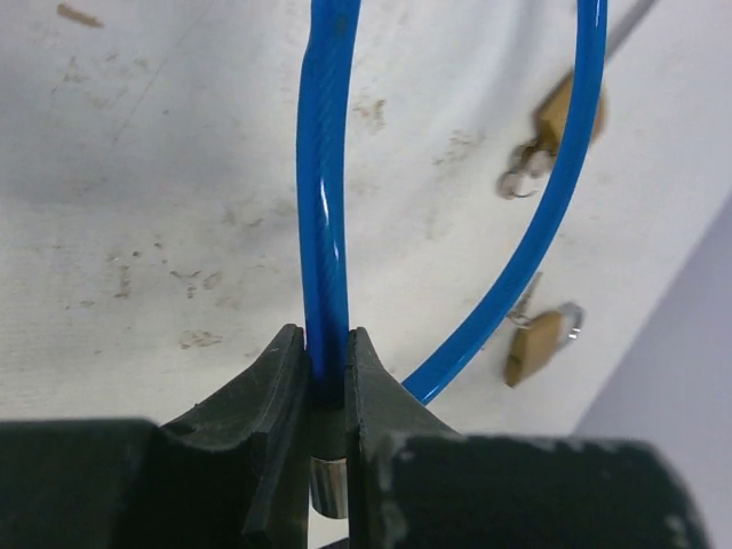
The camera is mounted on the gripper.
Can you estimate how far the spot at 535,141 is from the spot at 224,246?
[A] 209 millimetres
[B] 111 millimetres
A
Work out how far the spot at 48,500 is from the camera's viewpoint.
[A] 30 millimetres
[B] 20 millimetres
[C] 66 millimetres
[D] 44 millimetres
A
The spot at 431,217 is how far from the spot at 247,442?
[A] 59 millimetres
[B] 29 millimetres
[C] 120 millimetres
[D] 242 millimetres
D
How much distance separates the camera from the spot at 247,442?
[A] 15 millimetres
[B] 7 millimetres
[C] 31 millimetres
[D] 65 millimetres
D
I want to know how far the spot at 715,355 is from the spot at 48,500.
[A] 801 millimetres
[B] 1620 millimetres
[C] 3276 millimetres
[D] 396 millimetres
A
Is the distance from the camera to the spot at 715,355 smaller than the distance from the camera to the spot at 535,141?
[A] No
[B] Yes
A
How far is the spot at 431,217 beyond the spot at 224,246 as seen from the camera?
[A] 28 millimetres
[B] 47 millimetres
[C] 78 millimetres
C
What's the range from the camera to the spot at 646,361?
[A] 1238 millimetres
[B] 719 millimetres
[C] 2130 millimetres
B
